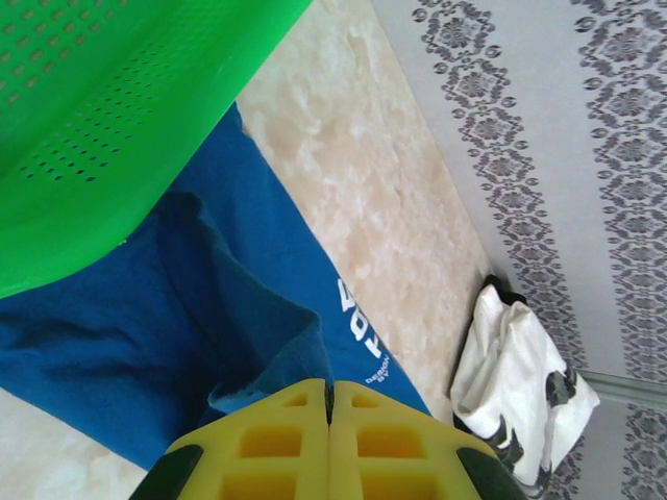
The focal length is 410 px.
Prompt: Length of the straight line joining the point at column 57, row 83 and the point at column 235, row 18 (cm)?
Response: 9.6 cm

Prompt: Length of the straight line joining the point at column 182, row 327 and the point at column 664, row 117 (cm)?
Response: 46.4 cm

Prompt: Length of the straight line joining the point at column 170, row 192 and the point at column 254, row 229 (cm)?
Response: 6.7 cm

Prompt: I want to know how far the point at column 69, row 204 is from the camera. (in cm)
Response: 13.5 cm

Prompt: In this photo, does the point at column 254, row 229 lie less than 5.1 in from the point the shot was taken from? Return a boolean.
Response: false

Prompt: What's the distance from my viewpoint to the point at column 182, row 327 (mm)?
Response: 246 mm

